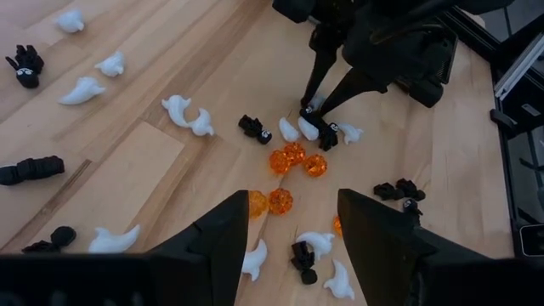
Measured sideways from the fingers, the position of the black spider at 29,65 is 0.198 metres to the left.
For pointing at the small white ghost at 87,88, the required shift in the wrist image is up.
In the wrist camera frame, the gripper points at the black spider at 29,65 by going up.
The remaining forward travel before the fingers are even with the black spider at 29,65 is 0.123 metres.
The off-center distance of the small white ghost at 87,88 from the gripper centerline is 0.161 metres to the left.
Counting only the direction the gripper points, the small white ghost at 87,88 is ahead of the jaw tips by 0.128 metres.
